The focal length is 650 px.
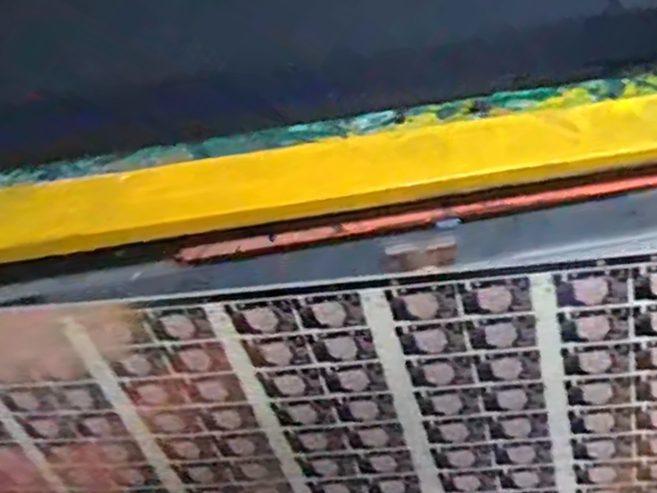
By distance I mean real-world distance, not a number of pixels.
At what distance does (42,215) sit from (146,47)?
0.563 m

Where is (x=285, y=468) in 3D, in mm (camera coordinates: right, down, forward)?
(-24, 141, 422)

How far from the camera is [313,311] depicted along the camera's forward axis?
0.345 m

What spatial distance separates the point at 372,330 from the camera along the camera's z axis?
34.4 cm

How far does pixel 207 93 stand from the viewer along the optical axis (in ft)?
3.373

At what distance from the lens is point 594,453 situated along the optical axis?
359 millimetres

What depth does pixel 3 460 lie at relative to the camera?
49.6 cm

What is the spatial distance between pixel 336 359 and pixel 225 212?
0.127 metres

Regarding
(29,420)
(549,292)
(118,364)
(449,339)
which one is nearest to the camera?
(549,292)

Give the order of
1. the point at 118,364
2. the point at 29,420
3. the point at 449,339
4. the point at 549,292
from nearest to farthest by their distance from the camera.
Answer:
the point at 549,292
the point at 449,339
the point at 118,364
the point at 29,420

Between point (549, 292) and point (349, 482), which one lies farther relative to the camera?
point (349, 482)

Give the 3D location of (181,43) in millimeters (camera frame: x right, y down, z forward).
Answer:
(-193, -282, 991)

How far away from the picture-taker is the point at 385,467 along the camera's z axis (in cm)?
40.2

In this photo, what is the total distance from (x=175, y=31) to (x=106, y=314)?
2.297ft

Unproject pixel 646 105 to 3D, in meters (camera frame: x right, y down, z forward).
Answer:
(0.210, -0.094, 0.400)

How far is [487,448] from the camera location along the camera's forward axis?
14.78 inches

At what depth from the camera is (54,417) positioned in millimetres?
442

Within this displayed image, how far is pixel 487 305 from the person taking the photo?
317mm

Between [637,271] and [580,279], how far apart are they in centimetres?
2.7

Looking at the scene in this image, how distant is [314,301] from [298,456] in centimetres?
12.5

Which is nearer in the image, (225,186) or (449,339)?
(449,339)

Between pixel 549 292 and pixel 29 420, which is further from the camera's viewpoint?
pixel 29 420

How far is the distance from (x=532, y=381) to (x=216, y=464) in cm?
21.4
